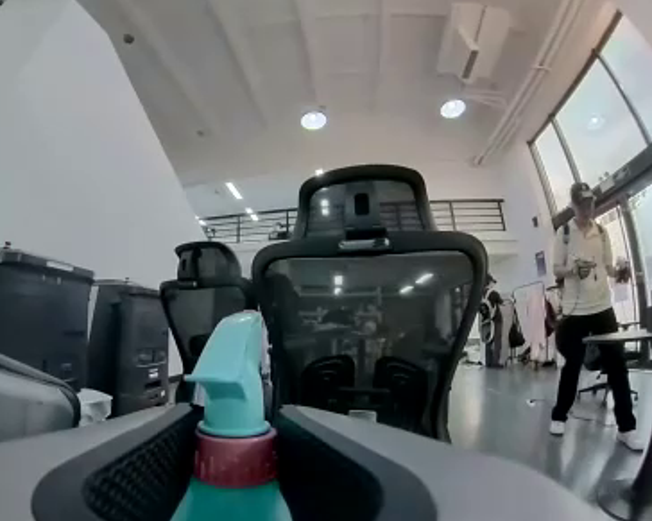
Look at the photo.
**Question:** Looking at this photo, what's the depth of the point at (330, 289)? Tell me briefly.
**Answer:** That's 2.0 feet.

**Question:** In this image, which is closer: the point at (403, 88) or the point at (459, 196)? Tell me briefly.
**Answer:** Going with the point at (403, 88).

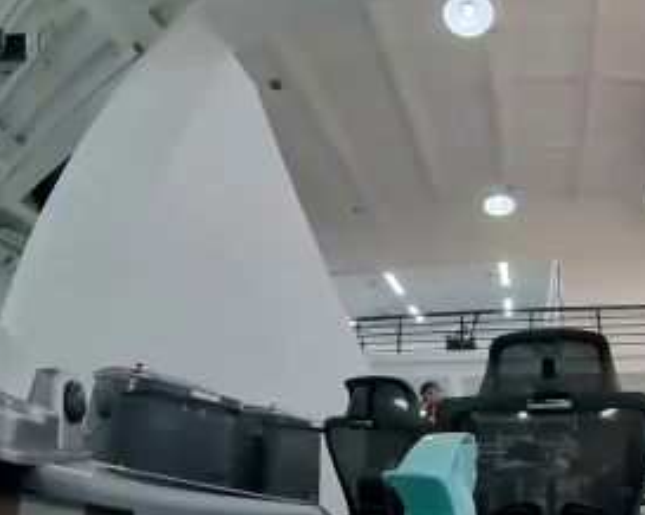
**Question:** Looking at this photo, what's the depth of the point at (580, 275)? Tell me briefly.
**Answer:** That's 16.4 feet.

**Question:** In this image, which is closer: the point at (589, 218) or the point at (615, 147)? Tell me briefly.
**Answer:** Going with the point at (615, 147).

